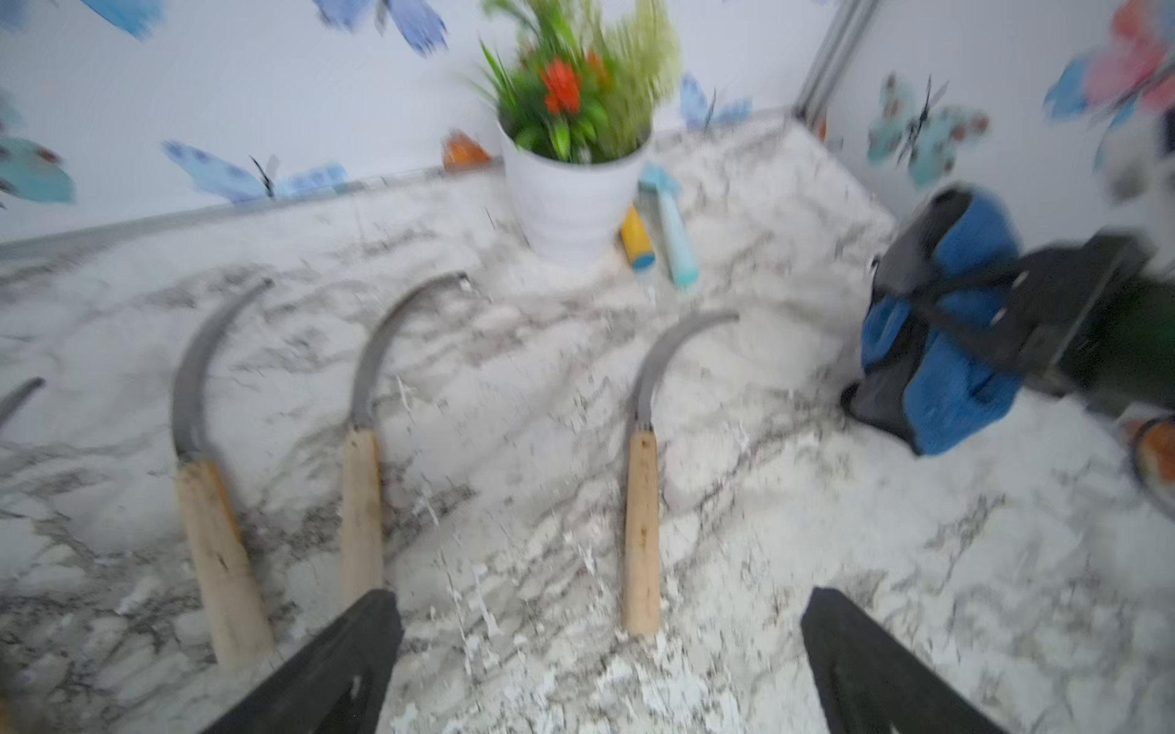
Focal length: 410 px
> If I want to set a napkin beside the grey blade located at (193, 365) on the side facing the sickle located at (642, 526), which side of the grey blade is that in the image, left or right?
right
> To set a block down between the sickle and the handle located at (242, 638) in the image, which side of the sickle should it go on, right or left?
left
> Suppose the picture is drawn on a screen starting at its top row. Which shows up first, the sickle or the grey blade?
the grey blade
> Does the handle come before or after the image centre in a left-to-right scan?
before
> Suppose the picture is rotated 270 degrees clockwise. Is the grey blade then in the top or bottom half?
bottom
